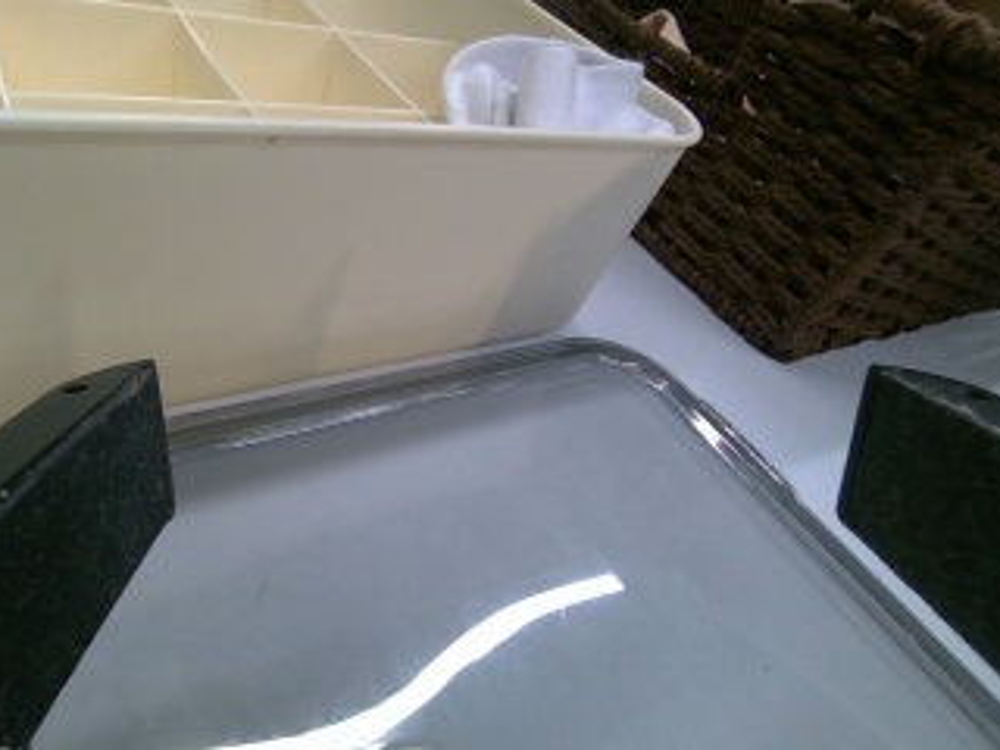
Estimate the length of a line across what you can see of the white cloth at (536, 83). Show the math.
Real size ≈ 6.0 cm
Edge pixels: (445, 79), (638, 88)
Size in the image = sqrt((638 - 445)^2 + (88 - 79)^2) = 193 px
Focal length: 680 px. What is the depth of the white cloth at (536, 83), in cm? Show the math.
Depth = focal length * real size / size in the image = 680 * 6.0 / 193 = 21.1 cm
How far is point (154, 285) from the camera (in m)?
0.133
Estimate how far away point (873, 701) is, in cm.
16.3
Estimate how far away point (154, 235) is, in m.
0.125
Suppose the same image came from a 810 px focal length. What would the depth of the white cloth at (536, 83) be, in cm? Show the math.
Depth = focal length * real size / size in the image = 810 * 6.0 / 193 = 25.2 cm
